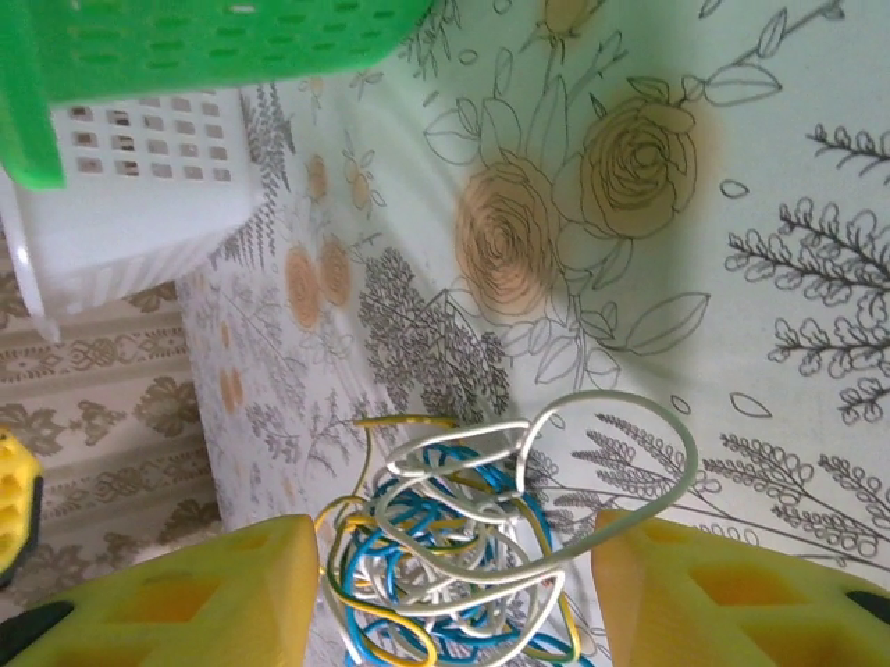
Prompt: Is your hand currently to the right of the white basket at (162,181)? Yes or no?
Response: Yes

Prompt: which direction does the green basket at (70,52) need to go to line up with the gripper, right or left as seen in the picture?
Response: right

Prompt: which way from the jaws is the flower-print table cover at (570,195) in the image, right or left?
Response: right

